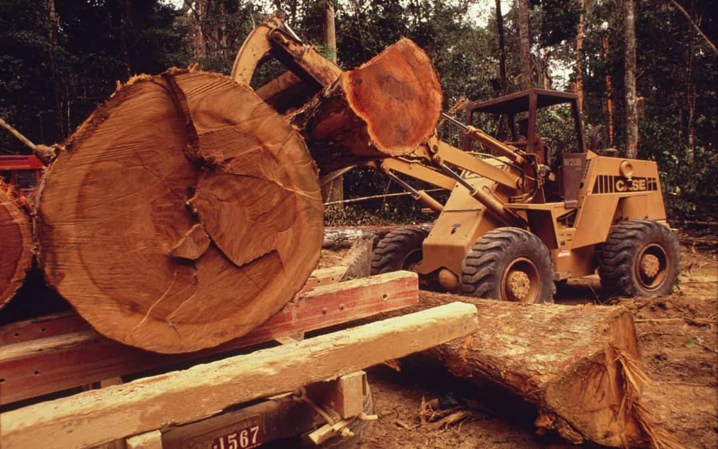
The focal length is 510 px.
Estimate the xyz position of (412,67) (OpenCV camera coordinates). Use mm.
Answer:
(265, -777, 2549)

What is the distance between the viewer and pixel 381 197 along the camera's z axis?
566 inches

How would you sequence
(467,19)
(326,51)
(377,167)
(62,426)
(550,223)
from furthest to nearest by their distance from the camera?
1. (467,19)
2. (326,51)
3. (550,223)
4. (377,167)
5. (62,426)

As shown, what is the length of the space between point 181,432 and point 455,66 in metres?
15.1

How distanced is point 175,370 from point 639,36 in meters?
18.5

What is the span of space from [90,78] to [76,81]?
356 mm

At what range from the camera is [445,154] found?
5.12 m

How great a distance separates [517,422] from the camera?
3.38 meters

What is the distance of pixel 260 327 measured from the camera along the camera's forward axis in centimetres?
243

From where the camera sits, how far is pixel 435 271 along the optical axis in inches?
226

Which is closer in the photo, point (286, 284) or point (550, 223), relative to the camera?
point (286, 284)

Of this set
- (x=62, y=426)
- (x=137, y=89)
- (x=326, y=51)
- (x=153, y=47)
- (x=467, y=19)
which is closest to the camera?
(x=62, y=426)

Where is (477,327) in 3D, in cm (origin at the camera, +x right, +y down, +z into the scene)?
(58, 50, 251)

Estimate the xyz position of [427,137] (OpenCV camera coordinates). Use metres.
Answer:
(0.35, -0.45, 2.64)

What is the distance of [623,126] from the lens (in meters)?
18.2

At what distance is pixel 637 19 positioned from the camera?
1659 centimetres

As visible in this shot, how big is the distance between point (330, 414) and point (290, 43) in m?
2.06

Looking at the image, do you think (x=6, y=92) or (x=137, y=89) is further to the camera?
(x=6, y=92)

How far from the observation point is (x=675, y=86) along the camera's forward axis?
16.4 m

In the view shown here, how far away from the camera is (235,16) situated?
1576cm

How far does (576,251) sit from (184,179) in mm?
5577

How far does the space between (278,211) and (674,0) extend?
16.6m
